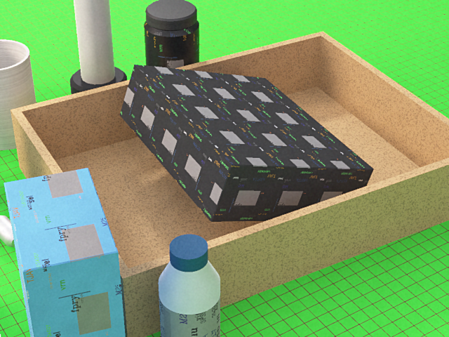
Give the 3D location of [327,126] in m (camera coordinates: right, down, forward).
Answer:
(0.124, -0.051, 1.026)

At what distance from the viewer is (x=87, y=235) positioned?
1.970ft

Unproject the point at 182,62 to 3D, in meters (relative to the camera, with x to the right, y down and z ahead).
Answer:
(-0.049, -0.123, 0.995)

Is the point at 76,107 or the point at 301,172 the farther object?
the point at 76,107

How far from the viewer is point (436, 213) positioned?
2.845 feet

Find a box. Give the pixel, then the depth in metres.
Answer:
(238, 143), 0.802 metres

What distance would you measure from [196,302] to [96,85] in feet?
1.460

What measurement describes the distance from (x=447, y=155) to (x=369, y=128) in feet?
0.438

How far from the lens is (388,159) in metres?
0.968

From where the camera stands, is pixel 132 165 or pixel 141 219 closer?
pixel 141 219

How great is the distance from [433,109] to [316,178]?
7.23 inches

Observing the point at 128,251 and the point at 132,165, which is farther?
the point at 132,165

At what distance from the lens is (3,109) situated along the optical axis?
0.954 meters

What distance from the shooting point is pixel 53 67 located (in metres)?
1.147

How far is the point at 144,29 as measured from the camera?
991mm

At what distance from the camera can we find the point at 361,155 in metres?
0.975

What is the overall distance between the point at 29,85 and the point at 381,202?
41.8cm

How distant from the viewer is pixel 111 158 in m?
0.967
